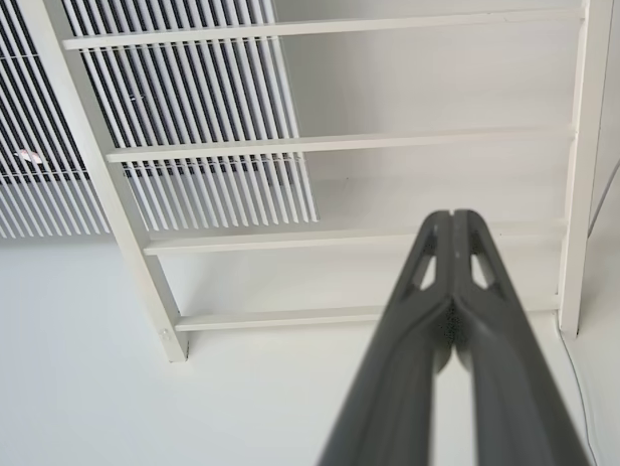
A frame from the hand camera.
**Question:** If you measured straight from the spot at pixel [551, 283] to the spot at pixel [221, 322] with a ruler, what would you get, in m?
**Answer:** 0.696 m.

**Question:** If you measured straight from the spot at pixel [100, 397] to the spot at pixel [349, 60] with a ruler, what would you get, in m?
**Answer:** 0.884 m.

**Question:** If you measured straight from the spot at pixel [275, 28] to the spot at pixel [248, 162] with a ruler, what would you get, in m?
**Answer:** 0.268 m.

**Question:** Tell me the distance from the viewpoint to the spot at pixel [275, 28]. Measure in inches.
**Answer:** 30.2 in.

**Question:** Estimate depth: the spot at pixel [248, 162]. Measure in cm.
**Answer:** 95.6 cm.

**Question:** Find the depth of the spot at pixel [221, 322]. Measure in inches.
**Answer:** 44.3 in.

